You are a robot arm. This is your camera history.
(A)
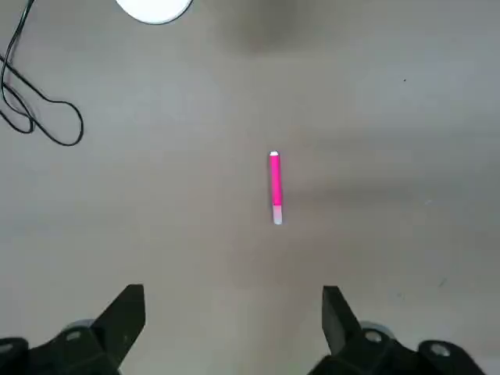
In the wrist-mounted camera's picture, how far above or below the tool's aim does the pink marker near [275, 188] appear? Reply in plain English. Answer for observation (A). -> 0.7 centimeters up in the tool frame.
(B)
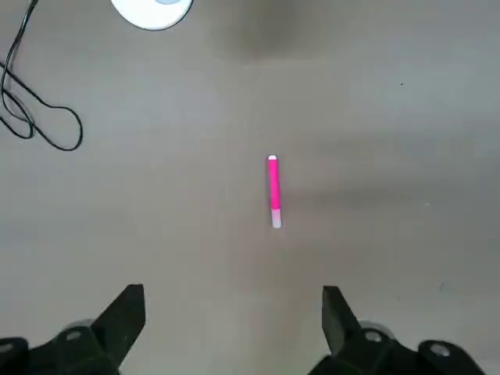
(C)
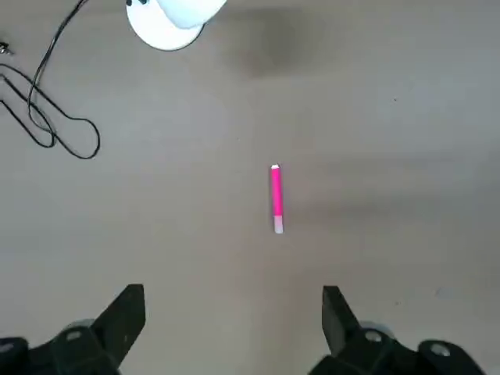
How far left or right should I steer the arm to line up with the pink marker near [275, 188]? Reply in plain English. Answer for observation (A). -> It's 4.5 centimeters to the right.
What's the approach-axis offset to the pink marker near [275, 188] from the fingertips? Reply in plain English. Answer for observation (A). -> Close to 39.5 centimeters.
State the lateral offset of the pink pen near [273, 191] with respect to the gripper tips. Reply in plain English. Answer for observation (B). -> Estimate: 4.2 centimeters to the right.
